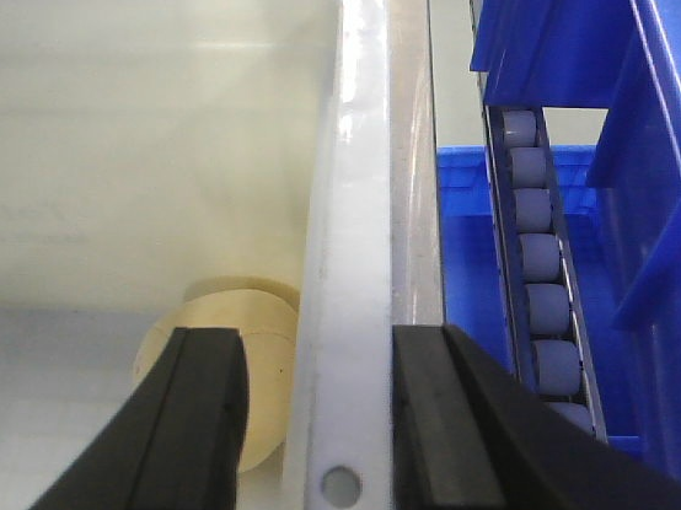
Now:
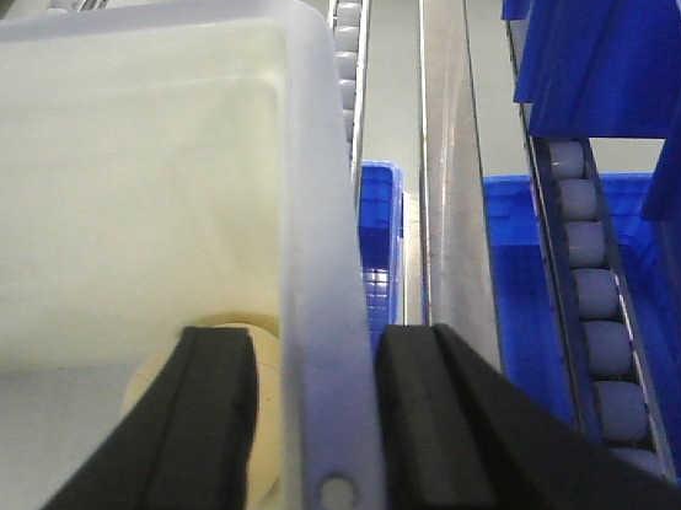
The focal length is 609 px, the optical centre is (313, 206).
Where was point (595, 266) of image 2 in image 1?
[541, 231]
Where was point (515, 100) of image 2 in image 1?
[472, 68]
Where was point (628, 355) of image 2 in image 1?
[567, 316]
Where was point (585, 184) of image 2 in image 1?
[536, 152]
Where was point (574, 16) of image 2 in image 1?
out of view
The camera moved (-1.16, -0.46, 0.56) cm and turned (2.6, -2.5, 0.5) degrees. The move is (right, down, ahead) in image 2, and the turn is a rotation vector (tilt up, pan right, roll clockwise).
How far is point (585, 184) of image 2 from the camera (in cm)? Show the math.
Same point in image 1: (536, 152)
Lens distortion: small
With the camera's turn undone = (536, 152) rotated by (-2.6, 2.5, -0.5) degrees = (566, 177)
Disparity in x = 566 - 585 = -19 px
Pixels from centre = 566 - 313 = 253 px
Depth = (focal length · move right - pixels from centre · move ahead) / disparity = (609 · (-1.16) - 253 · 0.56) / (-19) = (-706.44 - 141.68) / (-19) = -848.12 / (-19) = 44.6 cm
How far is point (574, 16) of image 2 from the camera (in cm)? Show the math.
Same point in image 1: out of view, so can't triangulate
Estimated depth ≈ 39.1 cm
